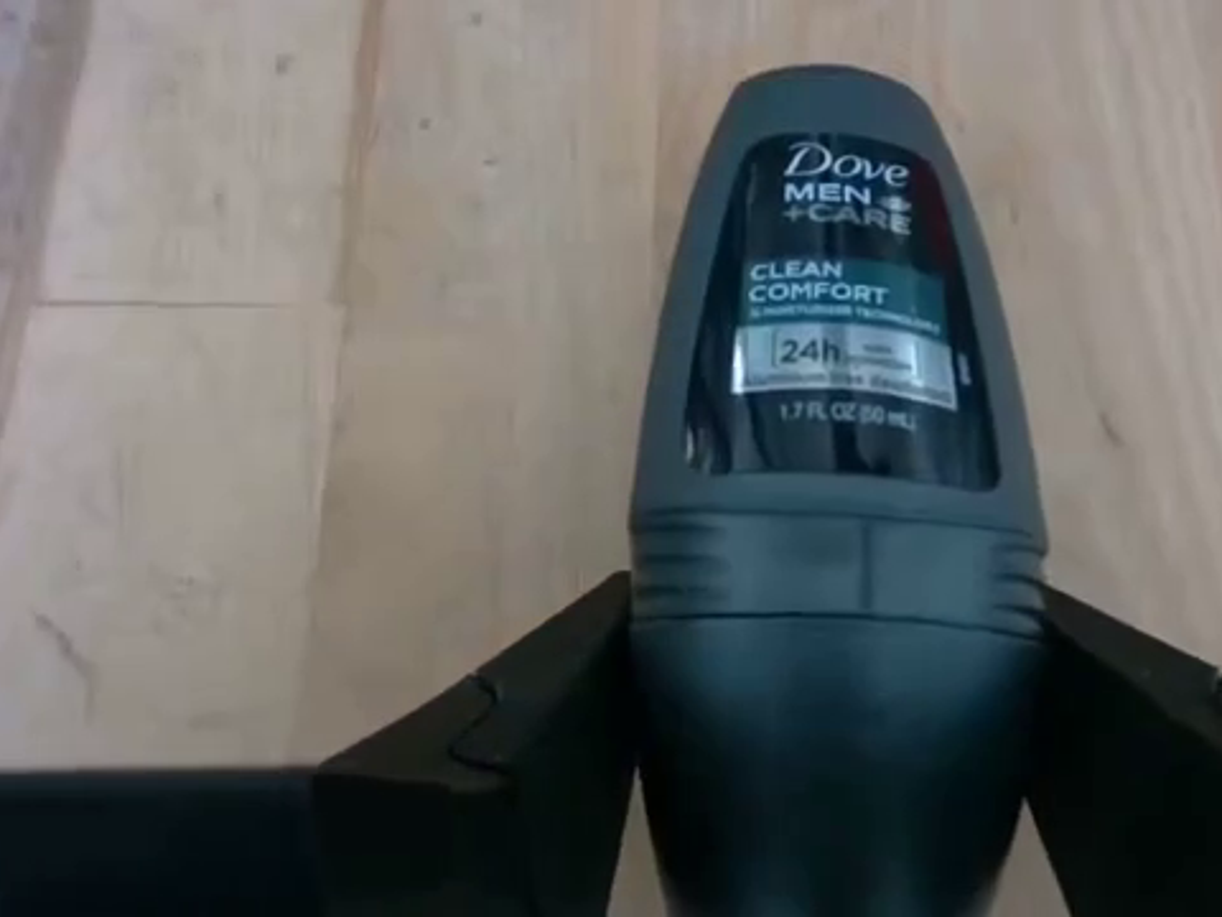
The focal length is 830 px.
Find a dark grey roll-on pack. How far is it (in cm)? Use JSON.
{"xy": [838, 526], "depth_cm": 7.8}
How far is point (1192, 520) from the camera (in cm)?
12.3
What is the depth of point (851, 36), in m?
0.14
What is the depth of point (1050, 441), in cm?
12.5
